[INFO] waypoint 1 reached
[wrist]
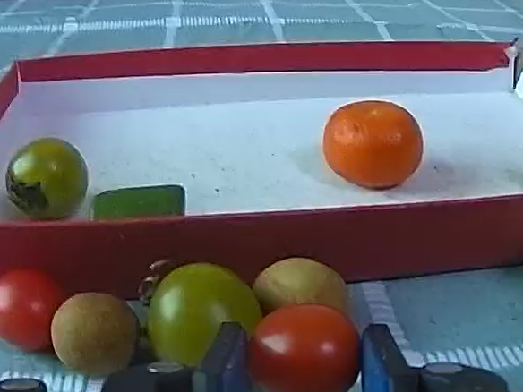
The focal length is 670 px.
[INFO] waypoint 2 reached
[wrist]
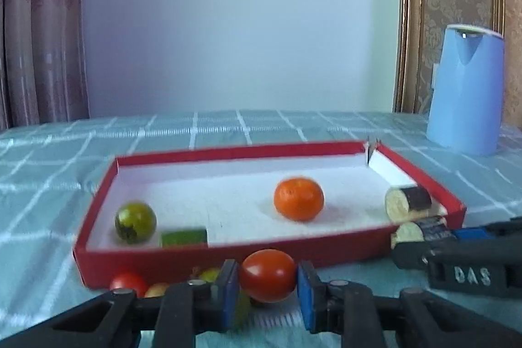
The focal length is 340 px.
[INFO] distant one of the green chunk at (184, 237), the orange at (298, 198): The orange
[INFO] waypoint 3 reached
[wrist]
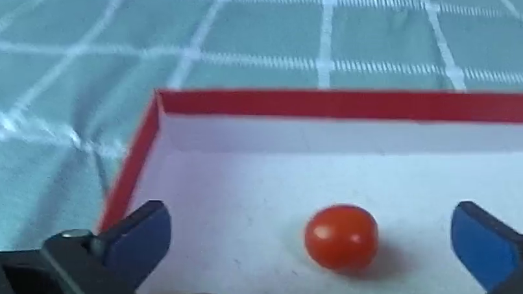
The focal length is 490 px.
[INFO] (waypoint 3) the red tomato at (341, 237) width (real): 2.8 cm
